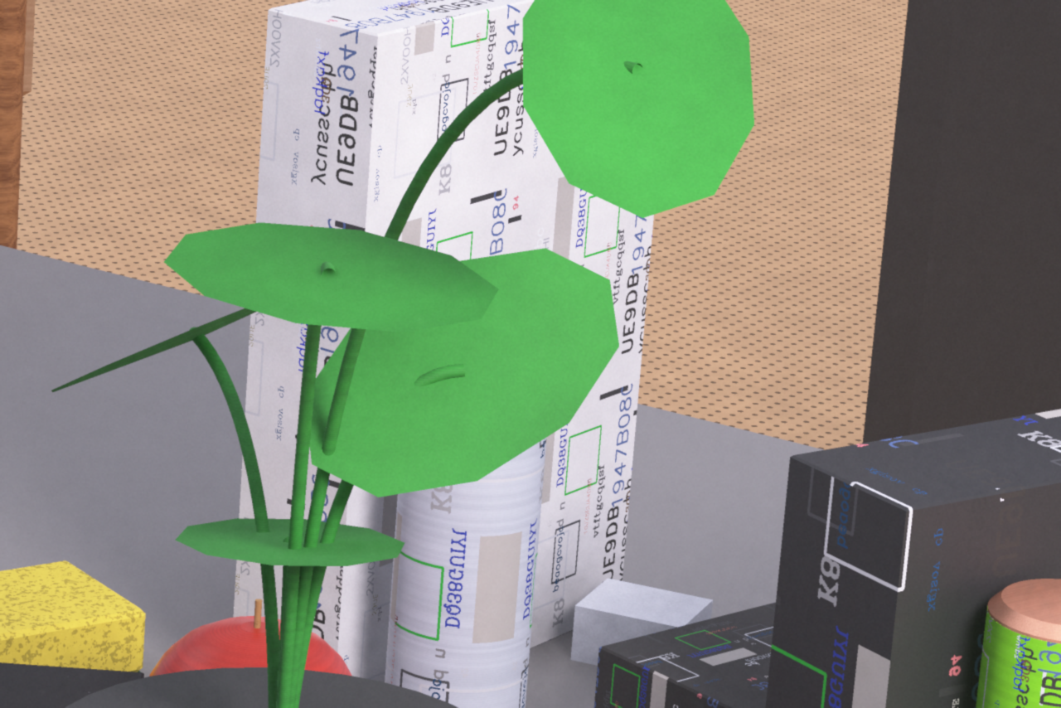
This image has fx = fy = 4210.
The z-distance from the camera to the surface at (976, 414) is 3.63m.
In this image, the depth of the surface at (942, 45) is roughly 3.42m.
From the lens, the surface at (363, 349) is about 1.21m away.
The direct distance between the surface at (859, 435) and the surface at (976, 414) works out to 0.54m.
